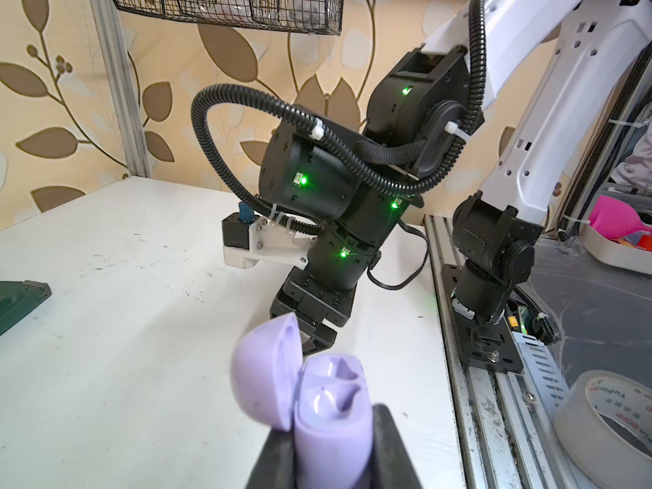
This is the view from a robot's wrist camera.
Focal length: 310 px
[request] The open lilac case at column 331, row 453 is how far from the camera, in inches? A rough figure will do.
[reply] The camera is separated from the open lilac case at column 331, row 453 by 3 in.
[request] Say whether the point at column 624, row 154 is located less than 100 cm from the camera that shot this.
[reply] yes
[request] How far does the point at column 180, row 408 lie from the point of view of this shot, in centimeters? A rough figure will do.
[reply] The distance from the camera to the point at column 180, row 408 is 28 cm.
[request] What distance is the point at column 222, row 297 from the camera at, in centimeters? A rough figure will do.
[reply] The point at column 222, row 297 is at a depth of 42 cm.
